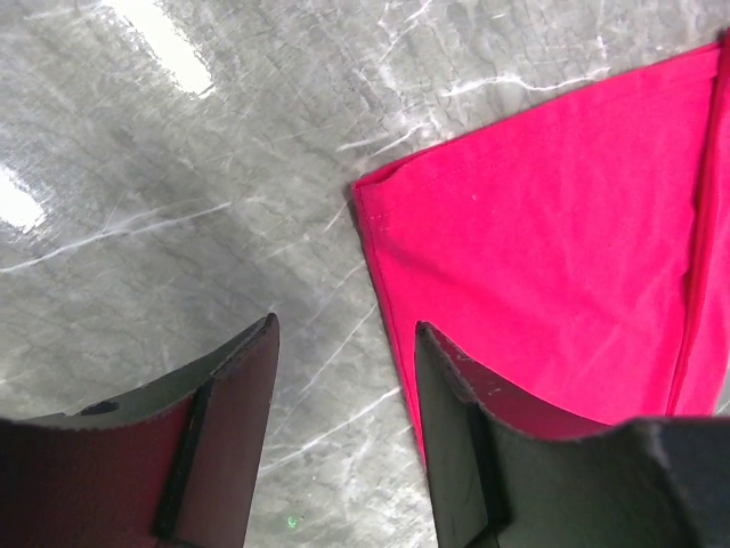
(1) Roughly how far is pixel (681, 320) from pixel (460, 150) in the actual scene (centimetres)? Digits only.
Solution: 26.8
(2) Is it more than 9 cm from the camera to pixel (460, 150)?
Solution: Yes
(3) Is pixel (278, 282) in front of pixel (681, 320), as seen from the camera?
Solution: Yes
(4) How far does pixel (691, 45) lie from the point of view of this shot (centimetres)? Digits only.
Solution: 26.4
